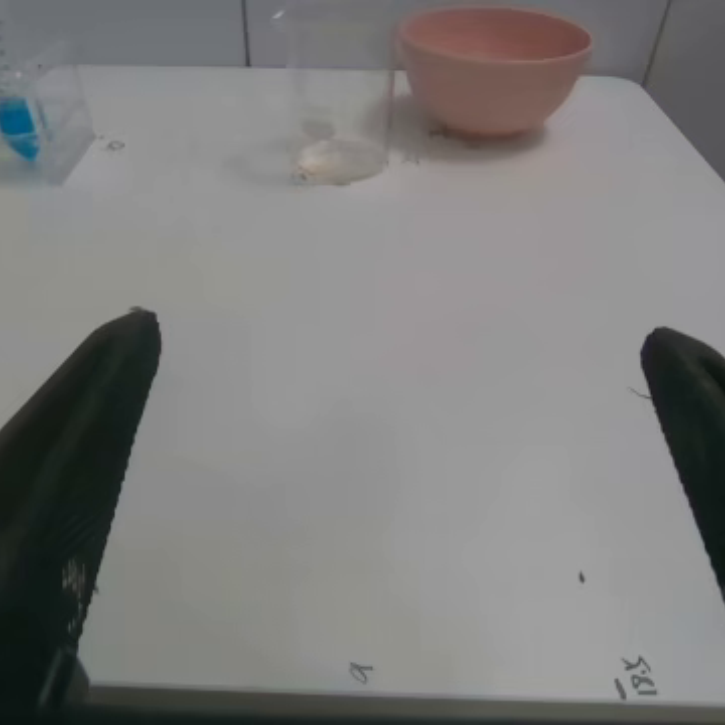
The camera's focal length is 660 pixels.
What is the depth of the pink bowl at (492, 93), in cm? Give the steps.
Actual size: about 12.7 cm
Opposite edges: (407, 72), (581, 72)
Size in pixels = 581 - 407 = 174 px
Depth = focal length * actual size / size in pixels = 660 * 12.7 / 174 = 48.2 cm
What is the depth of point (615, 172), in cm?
49.0
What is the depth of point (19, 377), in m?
0.319
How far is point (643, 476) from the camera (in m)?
0.279
